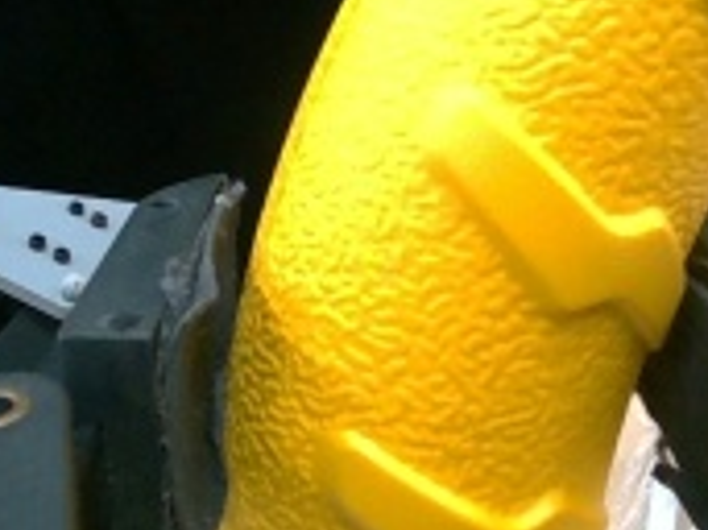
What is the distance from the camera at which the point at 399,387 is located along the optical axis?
0.080m

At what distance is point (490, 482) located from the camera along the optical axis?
8.1cm

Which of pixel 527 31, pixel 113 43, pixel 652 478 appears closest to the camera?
pixel 527 31

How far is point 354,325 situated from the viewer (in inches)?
3.15

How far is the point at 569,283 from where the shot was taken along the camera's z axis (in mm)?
77

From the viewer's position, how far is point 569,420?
82mm

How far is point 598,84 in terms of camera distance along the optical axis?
0.239 ft

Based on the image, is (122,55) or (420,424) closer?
(420,424)

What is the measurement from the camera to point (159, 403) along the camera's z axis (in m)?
0.076

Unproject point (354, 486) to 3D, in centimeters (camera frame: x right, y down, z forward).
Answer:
(0.0, 1.9, 8.2)

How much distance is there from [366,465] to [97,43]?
3.762ft

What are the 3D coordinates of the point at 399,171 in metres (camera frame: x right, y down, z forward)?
(0.004, -0.008, 0.077)

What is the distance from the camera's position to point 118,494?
79 mm

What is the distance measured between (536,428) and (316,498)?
0.068 feet

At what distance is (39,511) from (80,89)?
1169 mm

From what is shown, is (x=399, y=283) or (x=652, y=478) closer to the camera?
(x=399, y=283)

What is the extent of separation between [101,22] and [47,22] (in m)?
0.066
